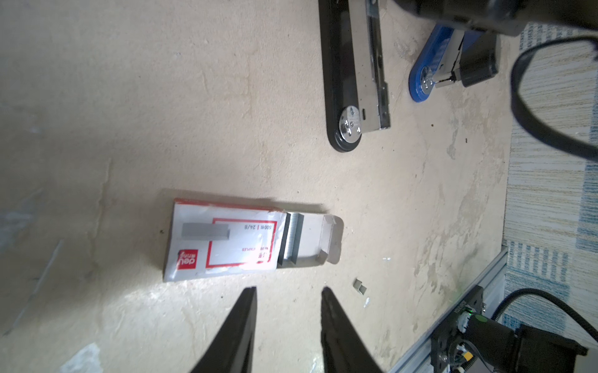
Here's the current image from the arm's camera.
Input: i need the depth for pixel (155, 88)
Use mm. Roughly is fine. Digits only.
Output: 109
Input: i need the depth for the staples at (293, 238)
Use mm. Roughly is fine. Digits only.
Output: 162
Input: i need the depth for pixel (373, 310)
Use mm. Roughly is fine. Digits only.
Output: 234
